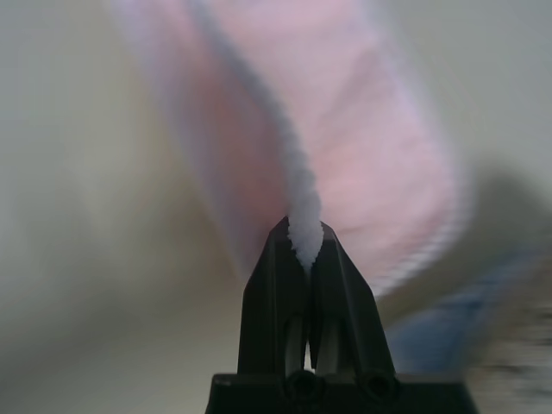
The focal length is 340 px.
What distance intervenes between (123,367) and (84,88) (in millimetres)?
159

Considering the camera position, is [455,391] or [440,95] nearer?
[455,391]

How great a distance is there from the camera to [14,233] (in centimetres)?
17.5

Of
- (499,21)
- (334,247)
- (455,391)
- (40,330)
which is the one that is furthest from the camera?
(499,21)

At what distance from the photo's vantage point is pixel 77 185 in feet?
0.615

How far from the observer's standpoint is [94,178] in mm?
190

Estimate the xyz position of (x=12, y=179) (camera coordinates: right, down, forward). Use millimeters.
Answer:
(-141, -15, 182)

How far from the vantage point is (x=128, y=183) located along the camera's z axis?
0.192m

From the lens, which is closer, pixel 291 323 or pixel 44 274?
pixel 291 323

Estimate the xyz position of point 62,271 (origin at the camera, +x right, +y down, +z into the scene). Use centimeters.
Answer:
(-10.8, 3.4, 17.4)

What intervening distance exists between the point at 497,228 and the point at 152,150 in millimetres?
223

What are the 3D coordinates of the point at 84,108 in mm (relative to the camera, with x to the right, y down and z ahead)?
(-110, -58, 198)

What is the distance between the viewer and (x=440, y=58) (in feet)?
0.769

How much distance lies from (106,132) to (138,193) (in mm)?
42

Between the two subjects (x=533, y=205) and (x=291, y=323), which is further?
(x=533, y=205)

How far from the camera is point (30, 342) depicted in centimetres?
16.5

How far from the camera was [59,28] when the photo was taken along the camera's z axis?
0.205 metres

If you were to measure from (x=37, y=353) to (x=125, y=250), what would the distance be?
63 millimetres

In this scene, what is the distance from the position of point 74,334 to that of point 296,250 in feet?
0.445

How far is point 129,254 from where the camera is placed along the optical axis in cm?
18.2

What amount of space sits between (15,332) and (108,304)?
4.3 centimetres

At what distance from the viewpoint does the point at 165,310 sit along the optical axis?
0.179 m

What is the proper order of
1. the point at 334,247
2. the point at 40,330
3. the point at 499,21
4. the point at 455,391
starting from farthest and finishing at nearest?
the point at 499,21 → the point at 40,330 → the point at 334,247 → the point at 455,391
